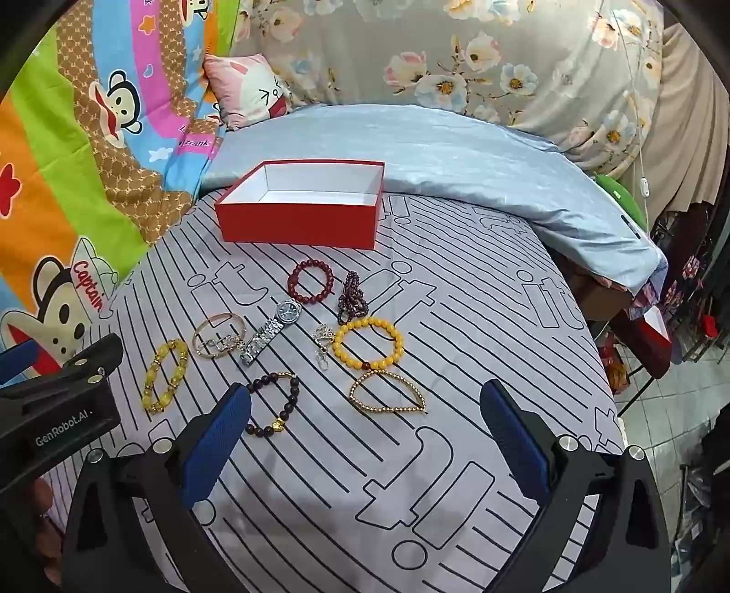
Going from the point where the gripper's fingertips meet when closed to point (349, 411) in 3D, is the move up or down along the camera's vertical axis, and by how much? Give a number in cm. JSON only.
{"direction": "down", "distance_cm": 5.1}

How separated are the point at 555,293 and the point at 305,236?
0.356 metres

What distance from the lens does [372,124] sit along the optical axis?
32.03 inches

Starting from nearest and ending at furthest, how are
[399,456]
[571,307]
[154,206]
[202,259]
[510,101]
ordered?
[399,456], [571,307], [202,259], [154,206], [510,101]

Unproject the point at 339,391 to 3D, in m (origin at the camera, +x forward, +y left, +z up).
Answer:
(0.237, 0.024, -0.073)

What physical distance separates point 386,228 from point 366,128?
571 millimetres

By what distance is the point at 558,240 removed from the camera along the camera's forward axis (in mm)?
486

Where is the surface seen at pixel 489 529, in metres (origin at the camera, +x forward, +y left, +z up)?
(0.151, -0.094, -0.170)

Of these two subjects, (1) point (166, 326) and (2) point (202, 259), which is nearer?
(1) point (166, 326)

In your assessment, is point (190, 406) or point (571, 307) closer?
point (190, 406)

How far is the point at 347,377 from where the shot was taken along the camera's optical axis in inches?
9.75

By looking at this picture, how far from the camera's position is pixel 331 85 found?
0.943 m

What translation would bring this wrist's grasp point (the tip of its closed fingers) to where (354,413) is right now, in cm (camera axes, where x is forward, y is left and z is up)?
(9.5, 1.1, -5.3)

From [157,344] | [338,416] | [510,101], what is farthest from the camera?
[510,101]

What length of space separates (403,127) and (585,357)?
87.0 centimetres

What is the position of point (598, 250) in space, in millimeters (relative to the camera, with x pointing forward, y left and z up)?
(459, -513, 124)

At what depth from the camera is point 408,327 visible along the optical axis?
11.33 inches

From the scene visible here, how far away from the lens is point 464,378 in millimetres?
247

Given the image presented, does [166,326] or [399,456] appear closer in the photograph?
[399,456]

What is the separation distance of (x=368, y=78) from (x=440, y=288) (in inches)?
43.66

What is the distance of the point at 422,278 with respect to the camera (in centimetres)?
33.9

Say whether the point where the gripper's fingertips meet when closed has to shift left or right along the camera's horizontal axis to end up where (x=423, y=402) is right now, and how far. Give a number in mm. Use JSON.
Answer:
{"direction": "right", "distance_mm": 47}

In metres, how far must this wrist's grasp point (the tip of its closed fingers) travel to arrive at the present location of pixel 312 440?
0.113

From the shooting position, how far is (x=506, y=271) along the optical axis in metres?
0.356

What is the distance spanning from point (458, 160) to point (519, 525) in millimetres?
707

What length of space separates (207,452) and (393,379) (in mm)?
192

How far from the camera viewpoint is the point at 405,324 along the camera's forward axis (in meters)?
0.291
